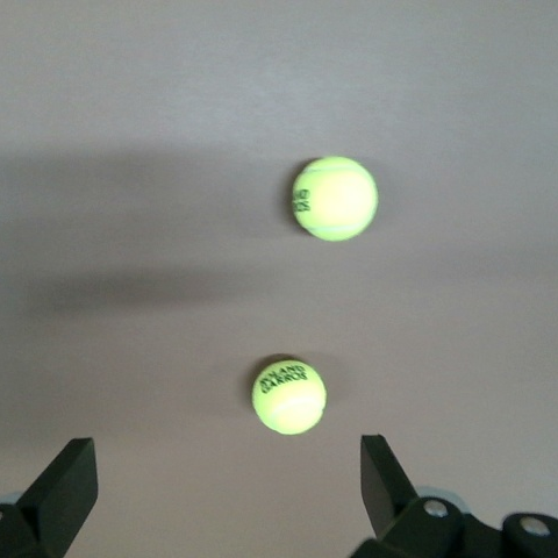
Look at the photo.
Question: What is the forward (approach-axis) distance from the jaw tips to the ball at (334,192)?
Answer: That'd be 19.7 centimeters.

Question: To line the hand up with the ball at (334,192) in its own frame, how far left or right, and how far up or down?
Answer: The gripper should go 7.1 centimeters to the right and 10.6 centimeters up.

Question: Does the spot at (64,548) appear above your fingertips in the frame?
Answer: No.

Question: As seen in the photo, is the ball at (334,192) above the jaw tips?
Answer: Yes.

